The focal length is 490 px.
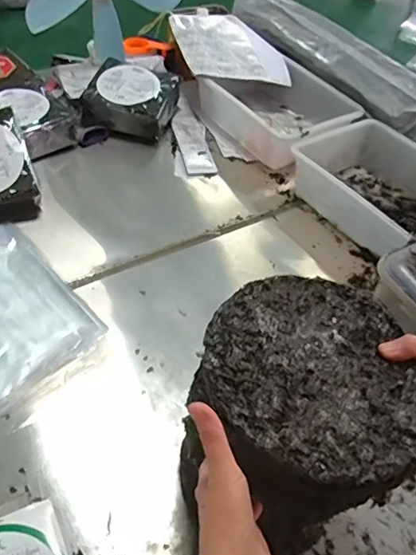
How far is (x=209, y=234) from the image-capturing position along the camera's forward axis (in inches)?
39.52

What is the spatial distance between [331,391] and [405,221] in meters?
0.78

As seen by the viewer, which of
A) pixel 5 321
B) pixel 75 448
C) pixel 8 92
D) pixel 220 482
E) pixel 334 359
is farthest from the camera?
pixel 8 92

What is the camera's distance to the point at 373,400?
437mm

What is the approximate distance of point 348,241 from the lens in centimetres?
103.8

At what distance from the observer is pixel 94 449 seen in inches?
27.21

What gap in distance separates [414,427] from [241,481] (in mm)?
154

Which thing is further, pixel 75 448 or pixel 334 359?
pixel 75 448

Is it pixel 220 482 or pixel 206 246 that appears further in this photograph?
pixel 206 246

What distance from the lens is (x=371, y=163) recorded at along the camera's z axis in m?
1.19

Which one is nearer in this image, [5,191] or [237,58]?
[5,191]

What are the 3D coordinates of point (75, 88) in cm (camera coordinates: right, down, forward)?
(-34.1, -48.3, 125.1)

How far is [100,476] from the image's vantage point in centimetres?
67.0

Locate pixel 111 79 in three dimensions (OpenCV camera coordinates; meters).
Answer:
(-0.232, -0.472, 1.171)

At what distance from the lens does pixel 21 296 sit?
84.9cm

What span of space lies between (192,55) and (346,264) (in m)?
0.67

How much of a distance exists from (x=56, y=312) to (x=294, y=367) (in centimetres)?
51.5

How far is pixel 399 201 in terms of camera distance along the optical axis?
113.9cm

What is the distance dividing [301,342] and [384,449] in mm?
111

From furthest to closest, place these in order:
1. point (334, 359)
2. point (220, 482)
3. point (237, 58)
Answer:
point (237, 58) > point (334, 359) > point (220, 482)

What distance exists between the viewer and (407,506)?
0.70 metres

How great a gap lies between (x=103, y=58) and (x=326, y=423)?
118.3 cm

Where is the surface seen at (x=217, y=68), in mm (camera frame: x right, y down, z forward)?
(21, -519, 1246)
